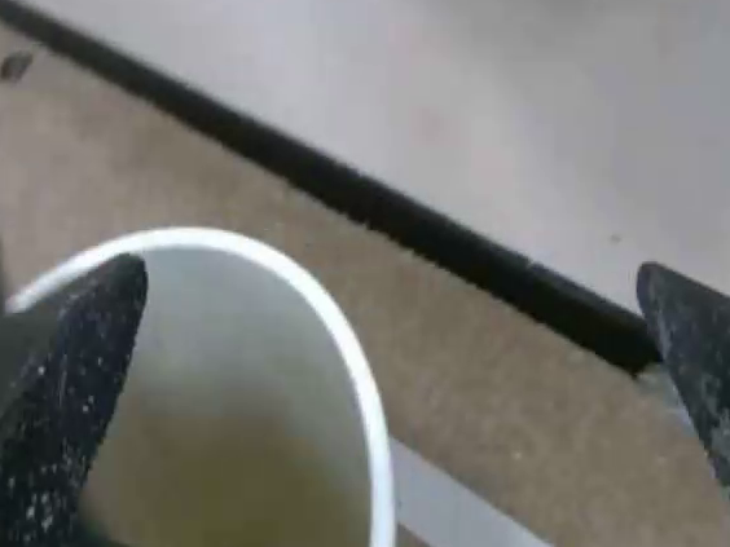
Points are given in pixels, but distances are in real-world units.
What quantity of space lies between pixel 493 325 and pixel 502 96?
0.18 metres

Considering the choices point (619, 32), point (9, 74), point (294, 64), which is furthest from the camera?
point (9, 74)

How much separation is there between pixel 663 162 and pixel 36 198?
2.419ft

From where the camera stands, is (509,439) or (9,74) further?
(9,74)

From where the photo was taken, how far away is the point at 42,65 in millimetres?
938

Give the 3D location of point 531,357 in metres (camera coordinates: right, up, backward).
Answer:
(0.157, -0.060, -0.609)

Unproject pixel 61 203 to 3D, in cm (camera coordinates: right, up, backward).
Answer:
(-39.4, 6.8, -80.2)

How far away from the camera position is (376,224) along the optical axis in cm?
71.6

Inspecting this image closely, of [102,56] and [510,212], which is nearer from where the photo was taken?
[510,212]

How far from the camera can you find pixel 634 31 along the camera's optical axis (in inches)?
17.60

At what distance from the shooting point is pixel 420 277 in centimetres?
67.8

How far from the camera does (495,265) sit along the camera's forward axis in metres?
0.64

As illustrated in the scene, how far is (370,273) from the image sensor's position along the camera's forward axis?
69.3 cm

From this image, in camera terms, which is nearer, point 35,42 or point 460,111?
point 460,111

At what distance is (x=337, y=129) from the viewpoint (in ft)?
2.26

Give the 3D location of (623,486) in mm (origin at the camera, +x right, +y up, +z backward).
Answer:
(215, -134, -539)

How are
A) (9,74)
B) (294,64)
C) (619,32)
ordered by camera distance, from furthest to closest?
(9,74) → (294,64) → (619,32)

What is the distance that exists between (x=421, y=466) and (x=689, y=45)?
0.34 meters

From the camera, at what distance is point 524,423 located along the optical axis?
578 mm

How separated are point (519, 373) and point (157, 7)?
1.763 ft

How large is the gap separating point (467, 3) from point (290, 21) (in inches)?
8.23

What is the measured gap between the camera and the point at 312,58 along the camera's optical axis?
0.65m

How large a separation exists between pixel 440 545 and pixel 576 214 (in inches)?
9.60
